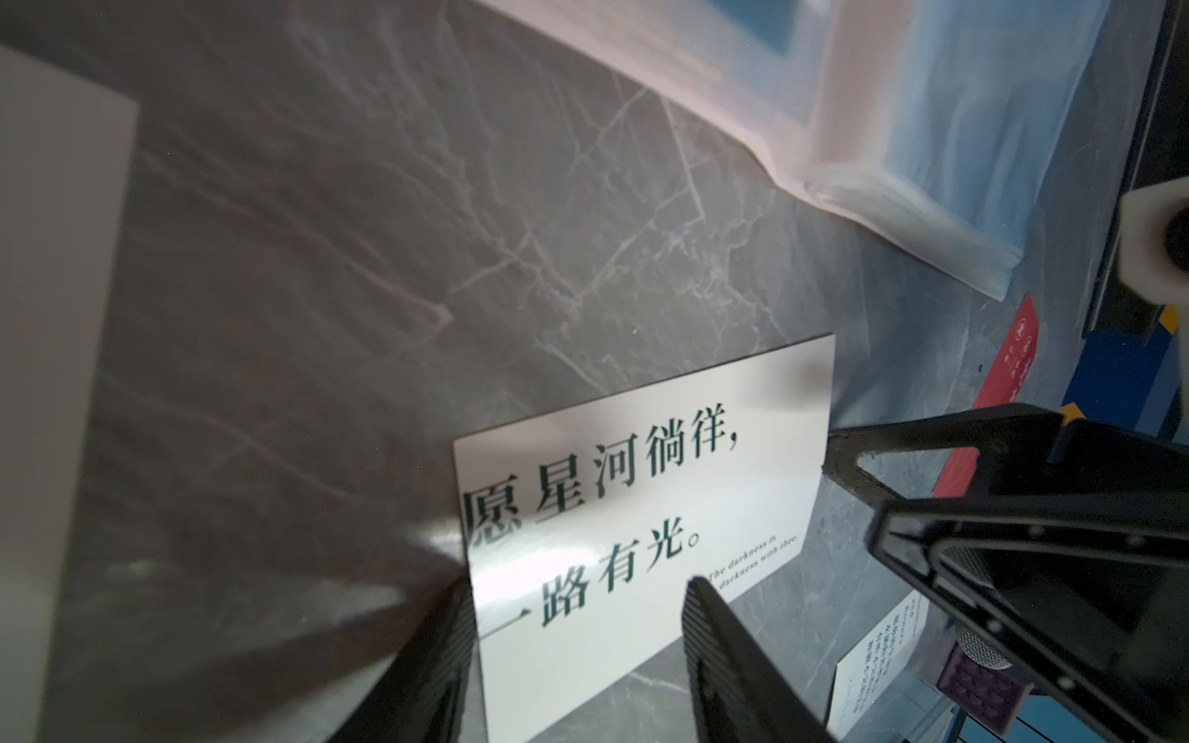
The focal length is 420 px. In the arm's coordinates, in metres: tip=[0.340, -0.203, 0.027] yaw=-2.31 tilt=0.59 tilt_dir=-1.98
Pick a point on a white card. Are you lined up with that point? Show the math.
White card: pixel (666, 478)
Where the gripper would land: (550, 557)
Gap right in the image ~ 0.039 m
Gap up in the image ~ 0.009 m
Image right, in the arm's axes = (cos(yaw), sin(yaw)) = (cos(-2.31), sin(-2.31)) = (-0.674, -0.739)
Image up, in the arm's axes = (-sin(yaw), cos(yaw)) = (0.739, -0.674)
Move = gap right * image right + gap up * image up = 0.039 * (-0.674, -0.739) + 0.009 * (0.739, -0.674) = (-0.020, -0.035) m
New position = tip + move = (0.340, -0.203) + (-0.020, -0.035) = (0.320, -0.238) m
Length of the move = sqrt((-0.020)**2 + (-0.035)**2) = 0.040 m
Lined up (within 0.02 m)? 0.040 >= 0.02, so no
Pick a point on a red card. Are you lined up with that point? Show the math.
Red card: pixel (1017, 354)
Where the gripper would land: (550, 557)
Gap right in the image ~ 0.376 m
Gap up in the image ~ -0.003 m
Image right, in the arm's axes = (cos(yaw), sin(yaw)) = (cos(-2.31), sin(-2.31)) = (-0.674, -0.739)
Image up, in the arm's axes = (-sin(yaw), cos(yaw)) = (0.739, -0.674)
Move = gap right * image right + gap up * image up = 0.376 * (-0.674, -0.739) + (-0.003) * (0.739, -0.674) = (-0.256, -0.276) m
New position = tip + move = (0.340, -0.203) + (-0.256, -0.276) = (0.084, -0.479) m
Length of the move = sqrt((-0.256)**2 + (-0.276)**2) = 0.376 m
Lined up (within 0.02 m)? 0.376 >= 0.02, so no
